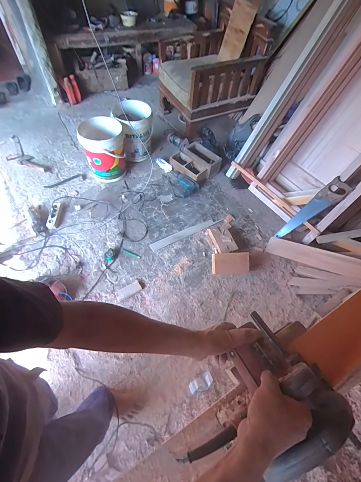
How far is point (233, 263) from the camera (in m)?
1.426
